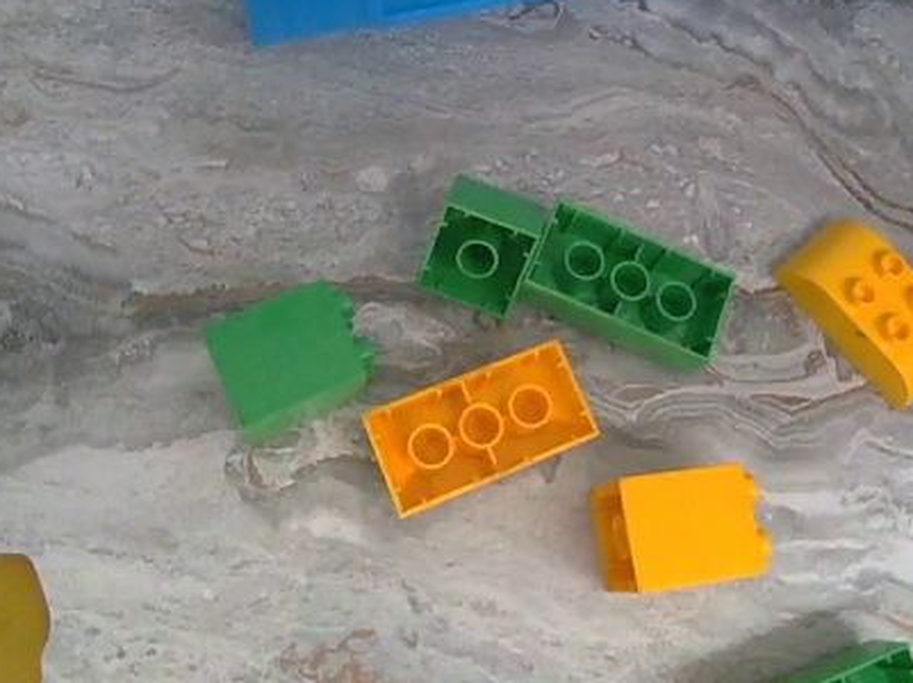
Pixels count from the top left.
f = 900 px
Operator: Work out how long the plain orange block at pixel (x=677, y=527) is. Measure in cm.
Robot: 4.8 cm.
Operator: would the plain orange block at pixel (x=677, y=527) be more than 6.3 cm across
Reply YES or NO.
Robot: NO.
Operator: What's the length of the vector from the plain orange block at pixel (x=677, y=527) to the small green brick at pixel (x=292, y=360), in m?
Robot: 0.118 m.
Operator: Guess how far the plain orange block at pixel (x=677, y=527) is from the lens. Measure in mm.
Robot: 252 mm.
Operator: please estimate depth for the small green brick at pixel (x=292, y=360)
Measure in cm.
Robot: 25.2 cm.
